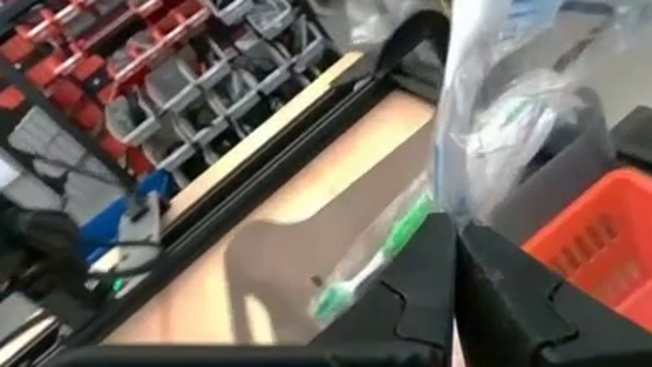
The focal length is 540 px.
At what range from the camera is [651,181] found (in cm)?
19.6

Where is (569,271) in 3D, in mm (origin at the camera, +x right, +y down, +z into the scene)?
(103, 37, 218)

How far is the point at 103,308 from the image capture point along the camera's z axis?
0.53m

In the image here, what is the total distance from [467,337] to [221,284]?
40.5 cm

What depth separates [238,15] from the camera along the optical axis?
197.7 centimetres

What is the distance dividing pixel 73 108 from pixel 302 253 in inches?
89.84

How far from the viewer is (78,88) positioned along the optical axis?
216.3 centimetres

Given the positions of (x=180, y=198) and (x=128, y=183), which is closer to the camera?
(x=180, y=198)

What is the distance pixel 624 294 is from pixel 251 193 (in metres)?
0.37

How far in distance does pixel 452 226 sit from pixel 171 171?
85.62 inches

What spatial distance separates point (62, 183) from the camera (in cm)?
254.3

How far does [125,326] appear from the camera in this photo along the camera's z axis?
52.6cm

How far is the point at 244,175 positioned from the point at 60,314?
204 mm

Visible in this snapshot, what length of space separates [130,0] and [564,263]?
2.03 metres

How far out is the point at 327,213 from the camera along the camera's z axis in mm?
332

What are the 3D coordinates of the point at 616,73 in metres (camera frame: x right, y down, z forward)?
(0.969, -0.363, 1.661)

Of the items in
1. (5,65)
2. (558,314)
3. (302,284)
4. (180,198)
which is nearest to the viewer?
(558,314)

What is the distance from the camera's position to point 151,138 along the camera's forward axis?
2153 millimetres

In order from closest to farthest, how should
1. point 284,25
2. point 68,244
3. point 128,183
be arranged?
point 68,244 < point 284,25 < point 128,183

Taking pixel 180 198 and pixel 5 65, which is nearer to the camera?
pixel 180 198

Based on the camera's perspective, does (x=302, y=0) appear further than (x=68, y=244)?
Yes

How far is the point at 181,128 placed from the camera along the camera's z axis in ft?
6.92

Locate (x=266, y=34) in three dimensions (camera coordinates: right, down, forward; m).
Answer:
(-0.221, -0.567, 2.041)
